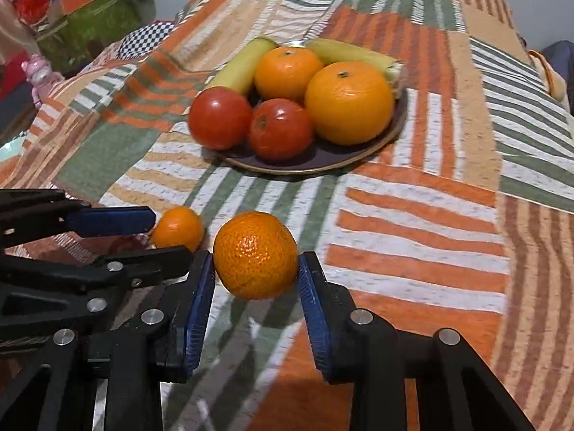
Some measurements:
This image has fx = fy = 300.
From the small dark red fruit @ 281,126, in which camera directions and by how much does the dark round plate @ 322,157 lie? Left/right, up/down, forward/back please.
=> Right by 0.032 meters, down by 0.018 meters, forward by 0.020 meters
Does the small dark red fruit @ 281,126 span more than 0.082 meters in width? True or false?
=> False
